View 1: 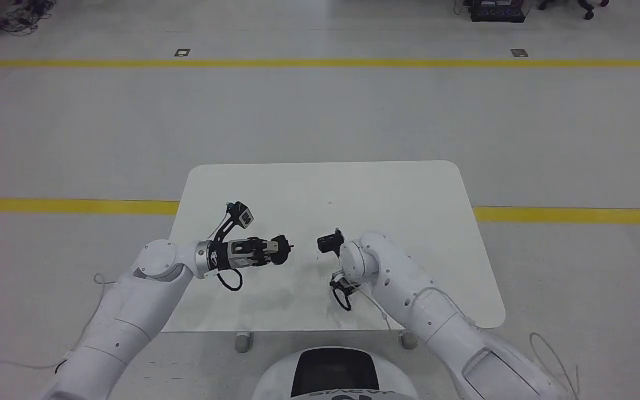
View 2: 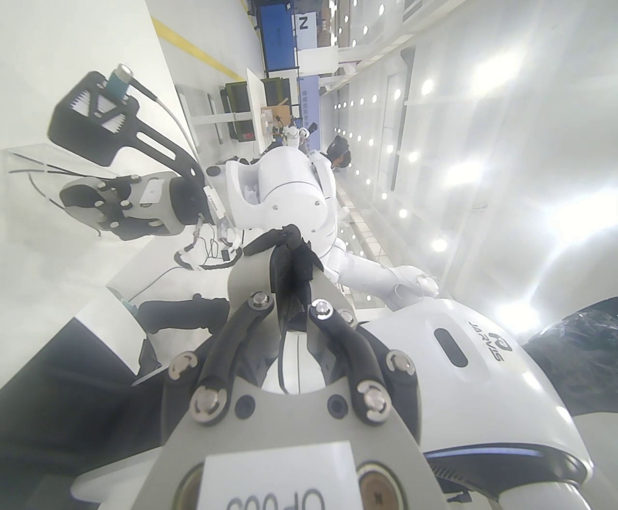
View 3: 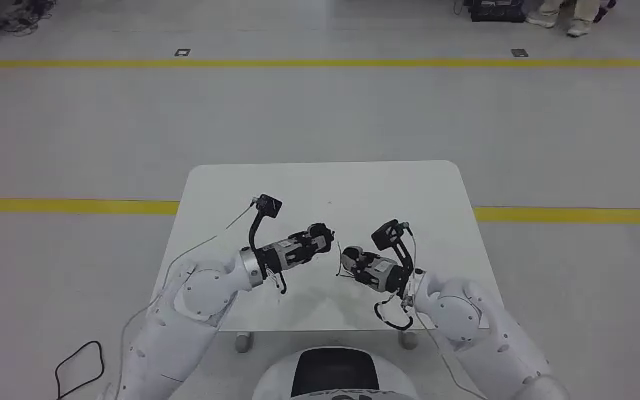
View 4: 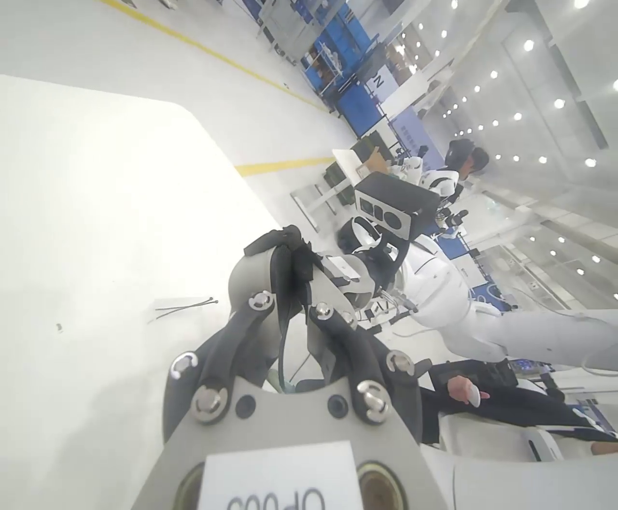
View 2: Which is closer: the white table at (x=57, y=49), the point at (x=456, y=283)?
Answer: Comparing how far the white table at (x=57, y=49) and the point at (x=456, y=283) are from the camera, the nearer is the white table at (x=57, y=49).
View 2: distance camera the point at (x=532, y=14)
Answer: The distance between the lens and the point at (x=532, y=14) is 2.98 meters.
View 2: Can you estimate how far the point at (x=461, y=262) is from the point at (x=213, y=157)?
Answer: The vector from the point at (x=213, y=157) to the point at (x=461, y=262) has a length of 4.79 meters.
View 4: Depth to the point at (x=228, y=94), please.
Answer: The point at (x=228, y=94) has a depth from the camera of 2.22 meters.
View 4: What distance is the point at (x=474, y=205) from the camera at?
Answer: The photo places the point at (x=474, y=205) at a depth of 5.72 meters.
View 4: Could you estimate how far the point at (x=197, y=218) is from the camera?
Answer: The range from the camera to the point at (x=197, y=218) is 0.48 meters.
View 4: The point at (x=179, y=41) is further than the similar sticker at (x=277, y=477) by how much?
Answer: Relative to the similar sticker at (x=277, y=477), the point at (x=179, y=41) is further back by 1.94 meters.
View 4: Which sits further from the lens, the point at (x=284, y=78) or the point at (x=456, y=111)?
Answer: When the point at (x=456, y=111) and the point at (x=284, y=78) are compared by camera distance, the farther is the point at (x=456, y=111).
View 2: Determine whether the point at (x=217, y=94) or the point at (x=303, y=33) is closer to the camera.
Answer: Of the point at (x=217, y=94) and the point at (x=303, y=33), the one in front from the camera's view is the point at (x=217, y=94).
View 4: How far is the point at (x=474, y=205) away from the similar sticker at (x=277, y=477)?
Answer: The point at (x=474, y=205) and the similar sticker at (x=277, y=477) are 7.49 meters apart.
